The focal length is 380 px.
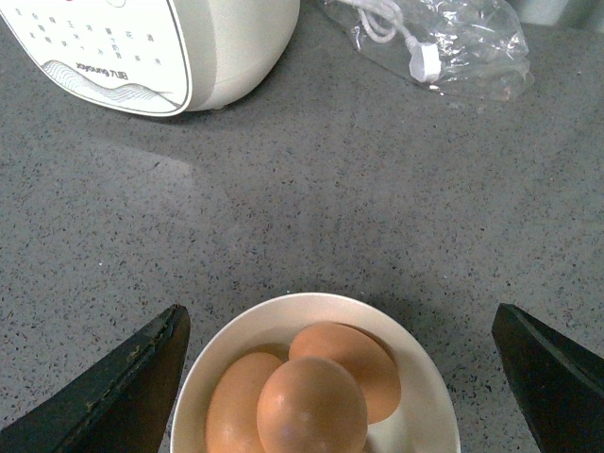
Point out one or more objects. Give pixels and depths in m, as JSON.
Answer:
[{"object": "plastic bag", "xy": [434, 42], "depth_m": 0.336}, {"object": "white appliance", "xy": [142, 48], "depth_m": 0.247}, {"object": "white bowl", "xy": [415, 359], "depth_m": 0.168}, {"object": "egg", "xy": [311, 407], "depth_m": 0.123}]

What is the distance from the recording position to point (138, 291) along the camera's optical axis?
0.778 ft

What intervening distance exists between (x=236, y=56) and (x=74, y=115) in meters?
0.170

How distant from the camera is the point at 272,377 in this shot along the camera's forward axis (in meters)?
0.134

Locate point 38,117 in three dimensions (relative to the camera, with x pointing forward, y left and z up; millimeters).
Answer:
(334, 237, 102)

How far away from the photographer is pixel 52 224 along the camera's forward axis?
0.268 meters

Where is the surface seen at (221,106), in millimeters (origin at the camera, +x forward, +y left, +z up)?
(317, 69, 106)

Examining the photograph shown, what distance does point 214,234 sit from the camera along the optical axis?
261mm

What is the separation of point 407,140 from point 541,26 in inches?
9.96

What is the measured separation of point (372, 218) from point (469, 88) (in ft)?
0.588

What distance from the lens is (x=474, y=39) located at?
13.13 inches

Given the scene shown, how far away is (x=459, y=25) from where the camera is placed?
335 millimetres

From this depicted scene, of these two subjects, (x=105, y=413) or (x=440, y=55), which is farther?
(x=440, y=55)

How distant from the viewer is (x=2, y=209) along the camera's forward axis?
27.7cm

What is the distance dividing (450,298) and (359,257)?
6.2cm

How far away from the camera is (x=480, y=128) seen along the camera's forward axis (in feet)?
1.051

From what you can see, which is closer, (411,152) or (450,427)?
(450,427)

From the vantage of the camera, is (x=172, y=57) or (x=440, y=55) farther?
(x=440, y=55)
